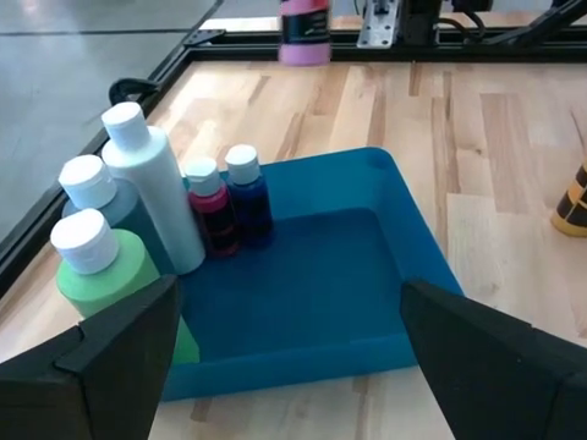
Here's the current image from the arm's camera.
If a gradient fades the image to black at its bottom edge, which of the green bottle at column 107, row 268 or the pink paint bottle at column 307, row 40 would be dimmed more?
the green bottle
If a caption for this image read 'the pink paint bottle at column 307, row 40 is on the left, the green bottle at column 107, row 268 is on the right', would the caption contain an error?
yes
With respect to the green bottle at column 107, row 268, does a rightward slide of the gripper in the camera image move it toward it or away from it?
away from it
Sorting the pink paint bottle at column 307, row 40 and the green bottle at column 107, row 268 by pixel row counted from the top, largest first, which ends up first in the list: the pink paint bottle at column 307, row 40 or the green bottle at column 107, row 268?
the green bottle
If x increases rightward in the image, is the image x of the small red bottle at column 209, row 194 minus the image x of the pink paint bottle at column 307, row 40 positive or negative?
negative
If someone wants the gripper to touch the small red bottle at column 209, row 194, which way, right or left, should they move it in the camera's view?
left
